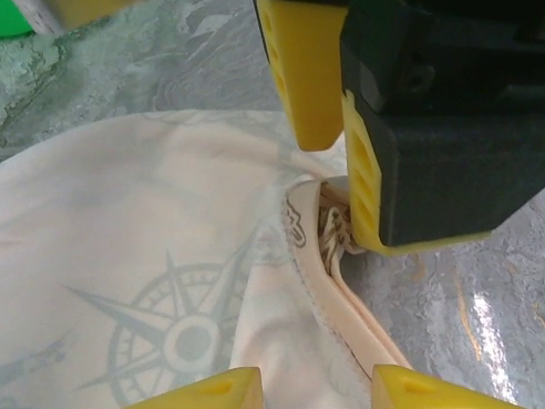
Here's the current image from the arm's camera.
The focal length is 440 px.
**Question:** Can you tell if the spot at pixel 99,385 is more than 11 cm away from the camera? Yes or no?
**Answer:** Yes

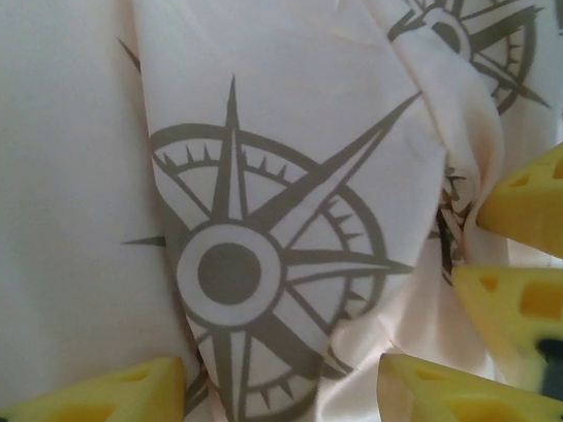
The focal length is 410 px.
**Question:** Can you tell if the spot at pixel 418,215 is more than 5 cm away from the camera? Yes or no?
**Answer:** Yes

